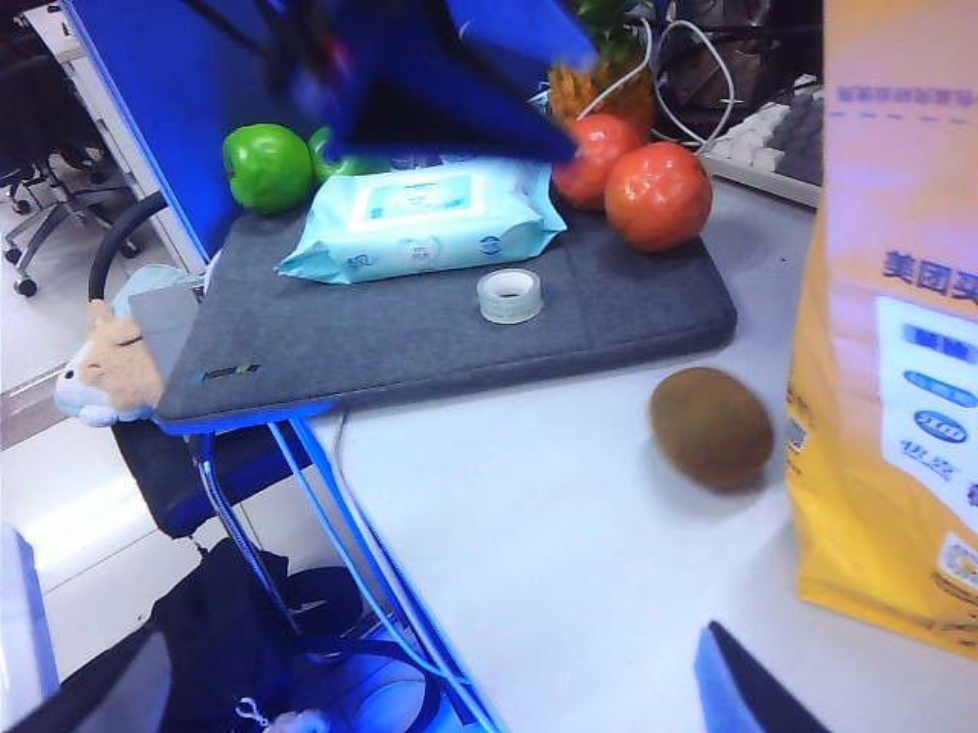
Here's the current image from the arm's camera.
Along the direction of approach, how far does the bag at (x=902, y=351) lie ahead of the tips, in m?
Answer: 0.114 meters.
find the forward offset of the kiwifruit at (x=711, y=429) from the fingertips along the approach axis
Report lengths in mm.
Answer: 239 millimeters.
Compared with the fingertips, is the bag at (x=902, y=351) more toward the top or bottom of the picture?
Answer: Top.
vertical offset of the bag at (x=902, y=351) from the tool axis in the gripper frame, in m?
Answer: Down: 0.021 meters.
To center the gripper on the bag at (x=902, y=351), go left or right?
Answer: Right.
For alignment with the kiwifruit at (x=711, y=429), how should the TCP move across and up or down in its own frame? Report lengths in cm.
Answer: Right: 11.8 centimeters, then down: 14.3 centimeters.
